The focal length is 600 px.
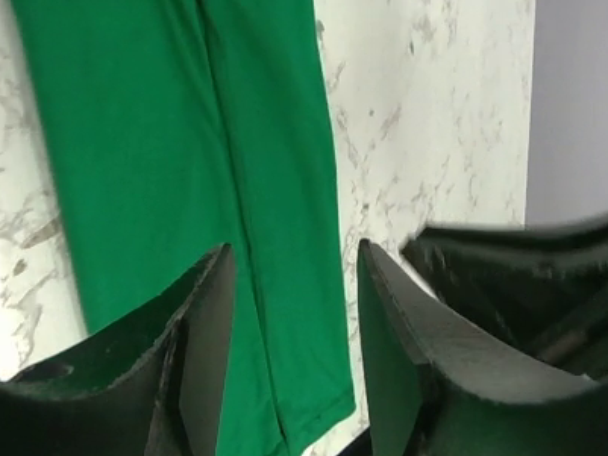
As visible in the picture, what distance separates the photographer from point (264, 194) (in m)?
0.41

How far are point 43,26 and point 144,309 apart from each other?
23.1cm

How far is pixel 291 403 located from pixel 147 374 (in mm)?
435

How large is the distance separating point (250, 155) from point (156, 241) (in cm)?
8.5

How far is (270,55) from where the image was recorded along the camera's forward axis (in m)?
0.38

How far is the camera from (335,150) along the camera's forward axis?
0.47m

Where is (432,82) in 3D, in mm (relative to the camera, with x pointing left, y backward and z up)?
(-123, -560, 139)

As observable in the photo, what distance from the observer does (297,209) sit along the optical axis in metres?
0.44

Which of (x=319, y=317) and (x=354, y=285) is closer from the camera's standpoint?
(x=319, y=317)

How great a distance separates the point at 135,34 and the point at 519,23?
0.52 m

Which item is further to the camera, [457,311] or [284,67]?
[284,67]

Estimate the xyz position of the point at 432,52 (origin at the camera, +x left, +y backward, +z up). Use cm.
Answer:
(-12.1, -55.0, 16.6)

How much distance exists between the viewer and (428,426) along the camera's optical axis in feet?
0.23

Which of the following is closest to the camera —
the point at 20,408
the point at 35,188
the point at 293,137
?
the point at 20,408

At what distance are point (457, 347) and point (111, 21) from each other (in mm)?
278

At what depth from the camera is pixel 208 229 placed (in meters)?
0.38

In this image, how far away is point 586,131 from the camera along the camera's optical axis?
0.78m

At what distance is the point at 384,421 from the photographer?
0.10m

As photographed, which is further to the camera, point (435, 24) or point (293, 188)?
point (435, 24)

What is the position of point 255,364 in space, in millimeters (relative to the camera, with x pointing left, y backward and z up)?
(36, -444, -99)

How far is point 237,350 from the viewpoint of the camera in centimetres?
42.6

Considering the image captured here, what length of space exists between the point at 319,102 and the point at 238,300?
151 millimetres

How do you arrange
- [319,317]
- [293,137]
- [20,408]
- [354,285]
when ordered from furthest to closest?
1. [354,285]
2. [319,317]
3. [293,137]
4. [20,408]
